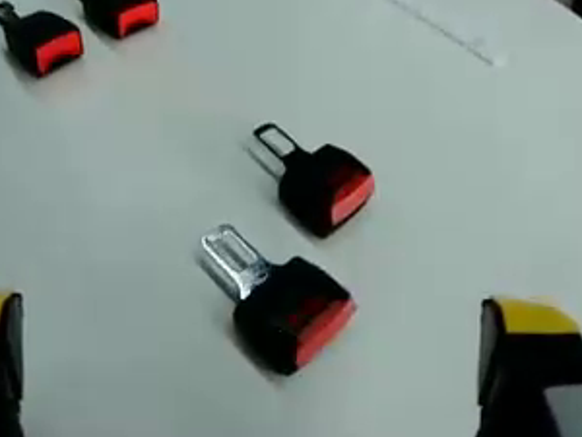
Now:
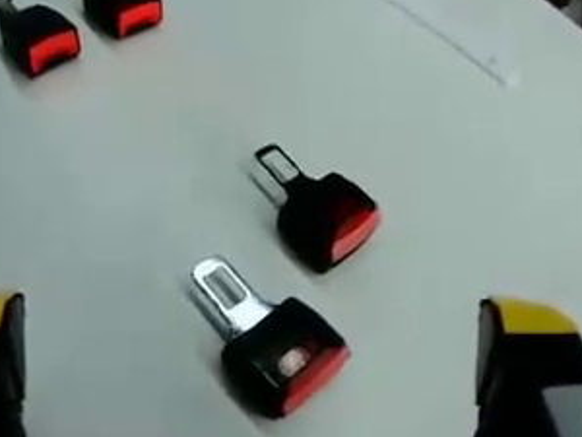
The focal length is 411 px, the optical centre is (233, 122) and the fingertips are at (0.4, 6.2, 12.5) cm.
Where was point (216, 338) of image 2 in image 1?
[226, 300]
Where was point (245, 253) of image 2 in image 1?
[249, 222]
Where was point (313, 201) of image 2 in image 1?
[310, 172]
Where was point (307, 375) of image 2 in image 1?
[316, 327]
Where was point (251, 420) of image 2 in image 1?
[262, 374]
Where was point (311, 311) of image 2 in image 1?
[316, 268]
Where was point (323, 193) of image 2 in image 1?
[318, 163]
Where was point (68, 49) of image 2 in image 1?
[72, 50]
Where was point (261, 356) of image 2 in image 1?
[271, 312]
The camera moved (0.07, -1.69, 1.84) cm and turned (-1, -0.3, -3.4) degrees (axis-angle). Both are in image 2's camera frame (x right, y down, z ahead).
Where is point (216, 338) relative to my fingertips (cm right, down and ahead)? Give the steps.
Same point in image 1: (226, 300)
Lens distortion: too large to triangulate
Depth ~ 18.5 cm
Right of the camera ~ -0.9 cm
Down from the camera ~ 10.8 cm
From the fingertips = (right, down, depth) - fingertips = (-0.9, 10.8, 18.5) - (0.4, 6.2, 12.5) = (-1.3, 4.6, 6.0) cm
Would the fingertips close on that exact spot? no
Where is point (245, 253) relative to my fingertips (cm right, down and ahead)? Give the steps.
Same point in image 1: (249, 222)
Lens distortion: small
With the camera's turn undone = (249, 222) rotated by (1, 0.3, 3.4) degrees = (245, 215)
Disparity in y = 215 - 253 = -38 px
Pixels from centre = 215 - 122 = 93 px
Depth = (focal length * move down - pixels from centre * move ahead) / disparity = (411 * (-1.69) - 93 * 1.84) / (-38) = (-694.59 - 171.12) / (-38) = -865.71 / (-38) = 22.8 cm
Right of the camera ~ 0.7 cm
Down from the camera ~ 7.5 cm
From the fingertips = (right, down, depth) - fingertips = (0.7, 7.5, 22.8) - (0.4, 6.2, 12.5) = (0.3, 1.3, 10.3) cm
Would the fingertips close on that exact spot? no
